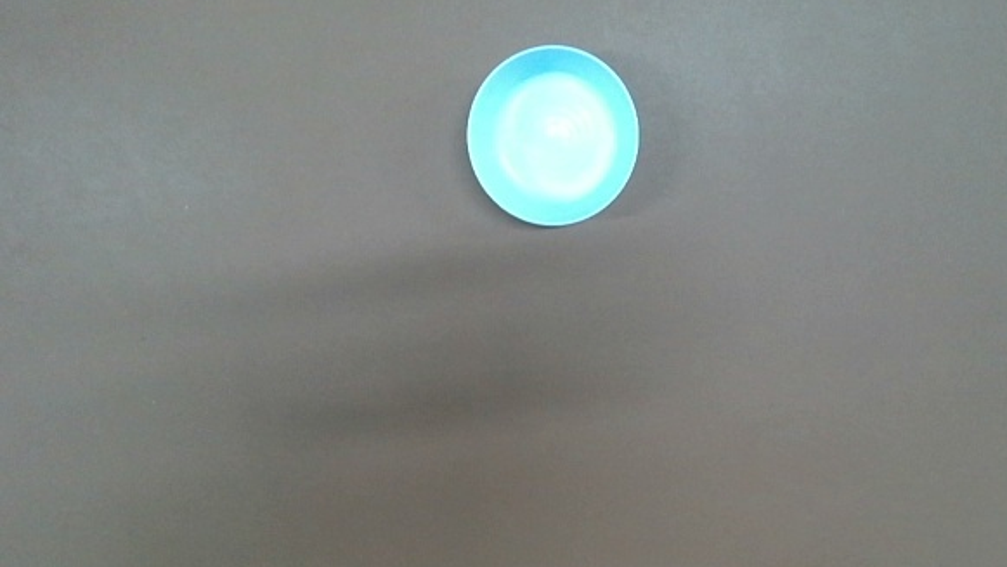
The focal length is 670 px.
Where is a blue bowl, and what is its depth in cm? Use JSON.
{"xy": [555, 137], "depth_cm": 50.1}
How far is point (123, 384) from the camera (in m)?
0.583
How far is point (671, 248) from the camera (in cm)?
52.9
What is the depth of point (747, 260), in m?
0.529
